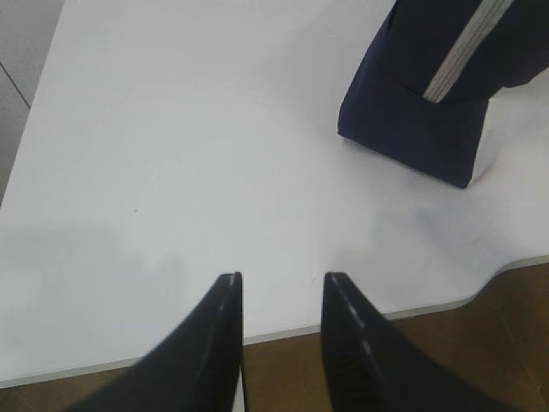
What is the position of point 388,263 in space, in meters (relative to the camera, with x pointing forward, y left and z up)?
(0.354, -0.095, -0.060)

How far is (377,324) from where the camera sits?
88 mm

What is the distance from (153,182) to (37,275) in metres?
0.126

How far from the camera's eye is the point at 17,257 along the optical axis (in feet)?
1.221

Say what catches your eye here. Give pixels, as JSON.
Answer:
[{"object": "bag", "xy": [434, 102]}]

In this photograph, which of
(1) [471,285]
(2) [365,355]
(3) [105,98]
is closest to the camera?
(2) [365,355]

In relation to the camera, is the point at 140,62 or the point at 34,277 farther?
the point at 140,62

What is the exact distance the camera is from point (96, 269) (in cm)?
36.1

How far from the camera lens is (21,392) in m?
0.337

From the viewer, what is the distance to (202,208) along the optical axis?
39.2 centimetres

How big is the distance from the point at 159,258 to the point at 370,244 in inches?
7.18

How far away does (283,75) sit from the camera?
0.494 m

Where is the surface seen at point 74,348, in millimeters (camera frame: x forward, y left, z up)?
(322, 151, -118)

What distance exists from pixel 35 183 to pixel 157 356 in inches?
15.93

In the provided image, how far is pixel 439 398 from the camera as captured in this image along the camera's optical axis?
6.3cm

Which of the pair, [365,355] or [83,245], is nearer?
[365,355]

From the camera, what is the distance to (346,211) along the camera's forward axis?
0.384m

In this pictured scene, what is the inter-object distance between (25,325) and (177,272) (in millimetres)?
123
